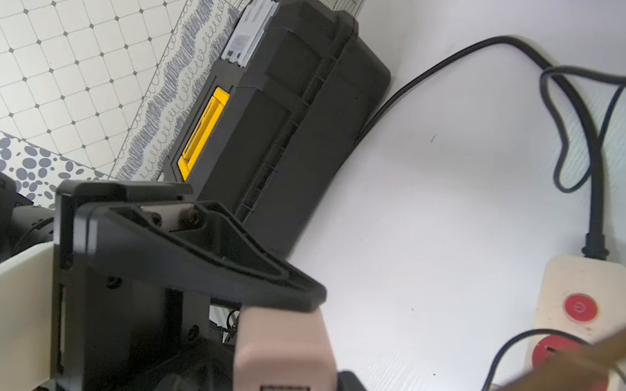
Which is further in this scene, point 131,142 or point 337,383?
point 131,142

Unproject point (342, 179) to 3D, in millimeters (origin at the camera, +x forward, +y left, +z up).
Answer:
(516, -37, 22)

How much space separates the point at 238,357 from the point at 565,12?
16.69 inches

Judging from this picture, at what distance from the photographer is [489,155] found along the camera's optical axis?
1.217 ft

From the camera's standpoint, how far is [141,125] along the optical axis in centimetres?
59.3

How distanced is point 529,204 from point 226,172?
12.10 inches

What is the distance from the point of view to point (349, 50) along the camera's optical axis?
44.3 centimetres

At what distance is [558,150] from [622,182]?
1.94 inches

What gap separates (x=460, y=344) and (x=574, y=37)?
273 mm

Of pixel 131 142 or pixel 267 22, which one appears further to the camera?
pixel 131 142

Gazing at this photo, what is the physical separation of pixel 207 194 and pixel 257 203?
68mm

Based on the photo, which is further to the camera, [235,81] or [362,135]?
[362,135]

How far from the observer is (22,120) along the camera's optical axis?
496 mm

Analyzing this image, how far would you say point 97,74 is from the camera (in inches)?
20.92

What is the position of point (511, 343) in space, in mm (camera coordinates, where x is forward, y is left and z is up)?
(303, -150, -108)

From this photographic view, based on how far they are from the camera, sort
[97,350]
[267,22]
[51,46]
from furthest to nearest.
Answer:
[51,46] > [267,22] > [97,350]

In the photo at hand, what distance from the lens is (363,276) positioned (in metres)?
0.429

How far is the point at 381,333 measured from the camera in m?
0.387

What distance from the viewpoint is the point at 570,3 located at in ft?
1.211

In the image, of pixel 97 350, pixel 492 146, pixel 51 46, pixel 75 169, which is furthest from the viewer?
pixel 75 169

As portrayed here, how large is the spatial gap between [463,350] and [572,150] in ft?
0.580

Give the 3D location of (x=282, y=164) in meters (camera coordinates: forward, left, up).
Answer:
(0.455, 0.044, 0.038)

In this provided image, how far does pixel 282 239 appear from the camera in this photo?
1.679 feet
